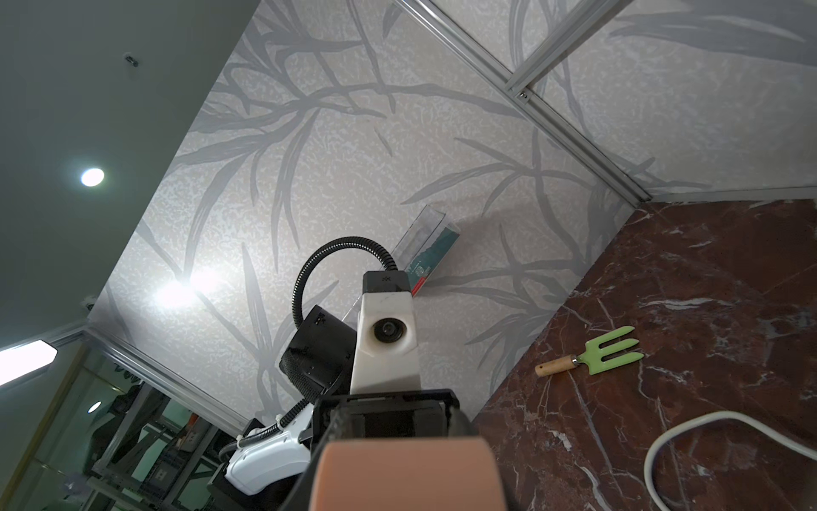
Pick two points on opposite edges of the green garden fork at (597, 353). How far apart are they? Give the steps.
Actual size ≈ 18.5 cm
Endpoints: (537, 374), (637, 341)
Size in the image = √((637 − 537)² + (374 − 341)²) = 105 px
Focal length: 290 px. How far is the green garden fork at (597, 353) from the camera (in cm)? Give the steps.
Depth = focal length × actual size / size in the image = 290 × 18.5 / 105 = 51.1 cm
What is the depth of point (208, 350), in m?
0.753
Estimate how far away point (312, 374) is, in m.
0.252
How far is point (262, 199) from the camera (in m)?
0.691
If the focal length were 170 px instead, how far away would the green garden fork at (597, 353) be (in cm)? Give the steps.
Depth = focal length × actual size / size in the image = 170 × 18.5 / 105 = 30.0 cm
